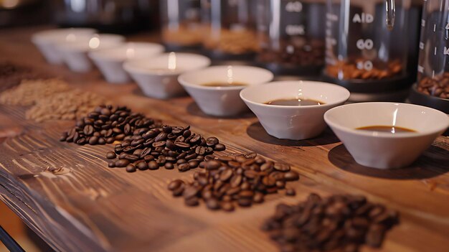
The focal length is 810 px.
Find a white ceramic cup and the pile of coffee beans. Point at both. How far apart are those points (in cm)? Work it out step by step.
White ceramic cup: at (386, 141), depth ≈ 63.8 cm
Pile of coffee beans: at (234, 181), depth ≈ 63.9 cm
Difference in the image plane ≈ 12.4 cm
Depth difference = 63.9 - 63.8 = 0.1 cm
Straight-line distance = √(difference in the image plane² + depth difference²) = √(12.4² + 0.1²) = 12.4 cm
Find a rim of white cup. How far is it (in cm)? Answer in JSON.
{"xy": [224, 87], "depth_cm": 79.6}
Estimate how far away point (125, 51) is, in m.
1.05
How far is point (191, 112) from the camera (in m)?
0.85
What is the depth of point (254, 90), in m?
0.78
